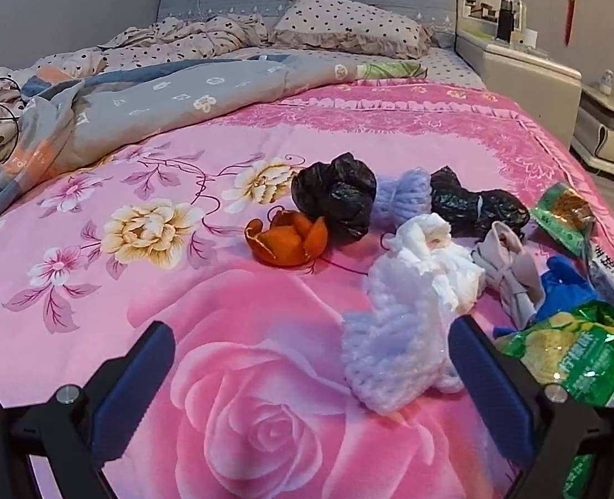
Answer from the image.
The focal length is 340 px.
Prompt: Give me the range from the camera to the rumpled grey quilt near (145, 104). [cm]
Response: 56.9 centimeters

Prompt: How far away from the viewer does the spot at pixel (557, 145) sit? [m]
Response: 0.466 meters

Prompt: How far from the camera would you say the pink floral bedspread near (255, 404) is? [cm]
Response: 17.5 centimeters

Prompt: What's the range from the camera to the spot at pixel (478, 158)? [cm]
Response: 41.6 centimeters

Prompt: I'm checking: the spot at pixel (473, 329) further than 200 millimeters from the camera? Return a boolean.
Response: False

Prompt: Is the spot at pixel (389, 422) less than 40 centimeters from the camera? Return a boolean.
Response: True

